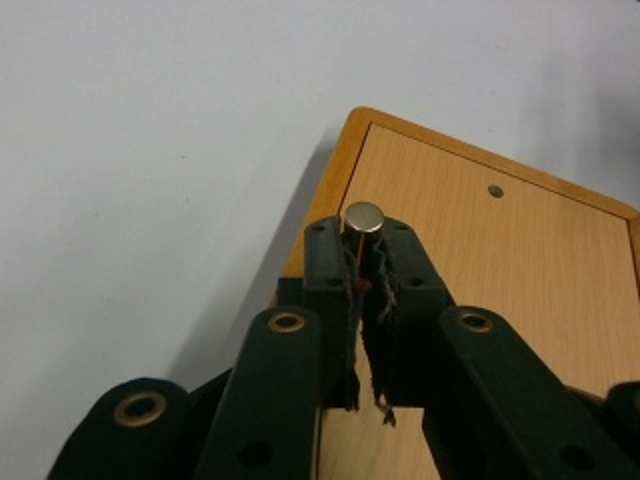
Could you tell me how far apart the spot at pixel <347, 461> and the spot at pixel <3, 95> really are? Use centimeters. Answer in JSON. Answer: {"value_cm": 17.3}
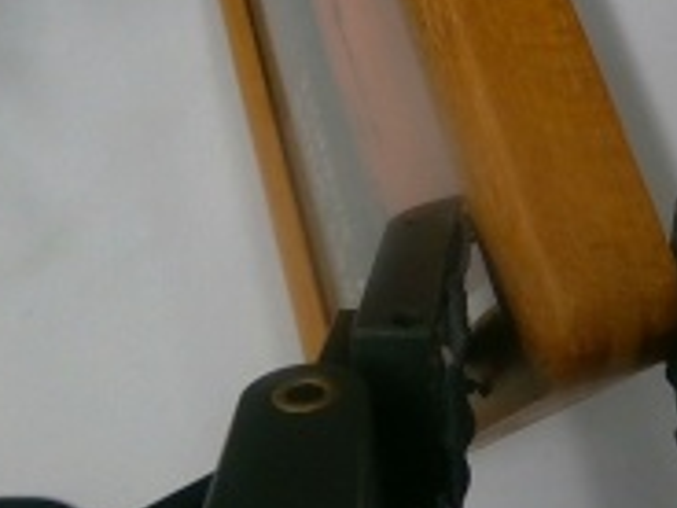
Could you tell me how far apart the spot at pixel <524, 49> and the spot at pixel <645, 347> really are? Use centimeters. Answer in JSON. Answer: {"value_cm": 3.5}
